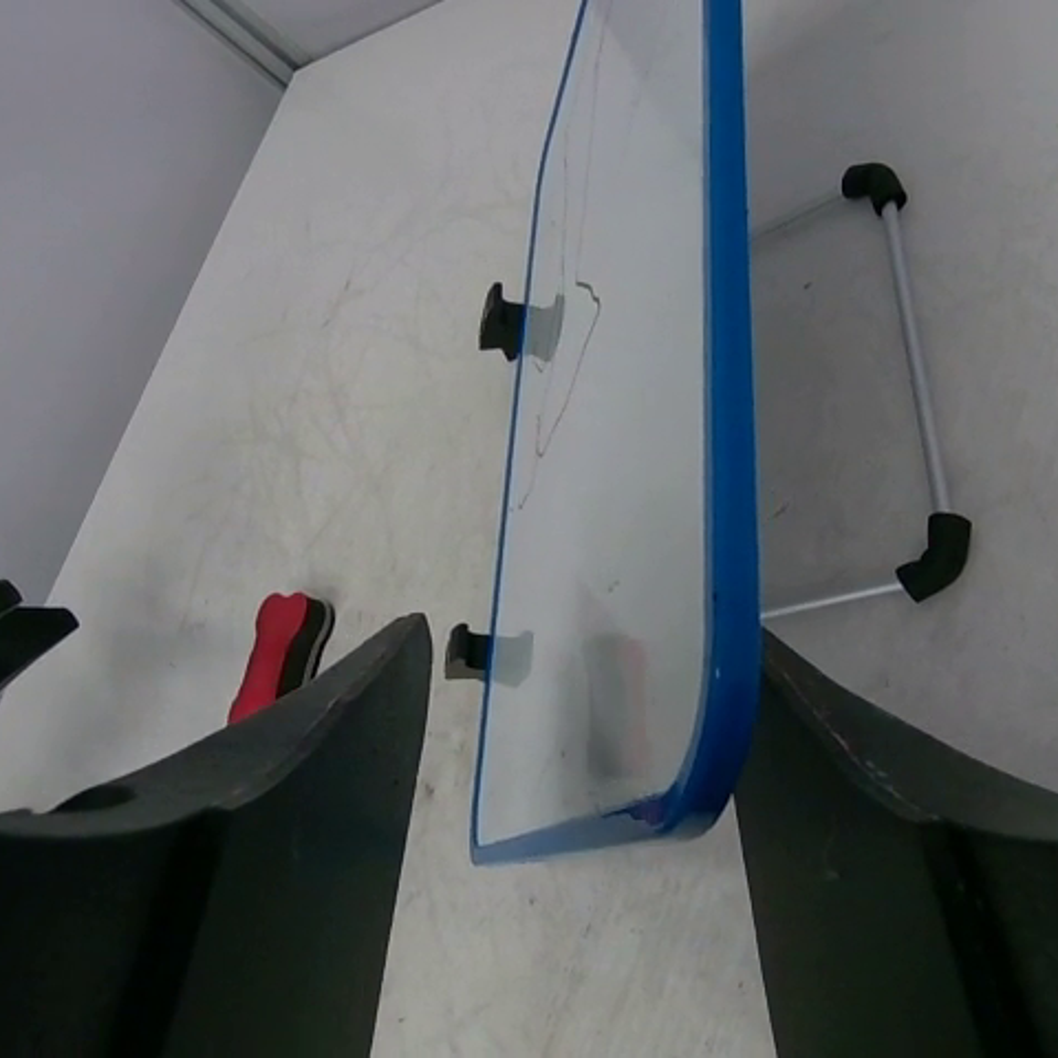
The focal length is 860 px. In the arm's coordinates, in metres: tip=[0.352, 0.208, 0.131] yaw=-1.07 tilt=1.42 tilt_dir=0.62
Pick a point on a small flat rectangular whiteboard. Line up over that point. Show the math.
Small flat rectangular whiteboard: pixel (620, 549)
Spot straight below the gripper: (583, 648)
Gap right in the image ≈ 0.013 m
Gap up in the image ≈ 0.012 m
Image right, in the arm's axes = (cos(yaw), sin(yaw)) = (cos(-1.07), sin(-1.07)) = (0.480, -0.877)
Image up, in the arm's axes = (-sin(yaw), cos(yaw)) = (0.877, 0.480)
Move = gap right × image right + gap up × image up = 0.013 × (0.480, -0.877) + 0.012 × (0.877, 0.480) = (0.017, -0.006) m
Target = tip + move = (0.352, 0.208) + (0.017, -0.006) = (0.369, 0.202) m
Length of the move = √(0.017² + (-0.006)²) = 0.018 m
Lined up already (within 0.02 m)? 0.018 < 0.02, so yes
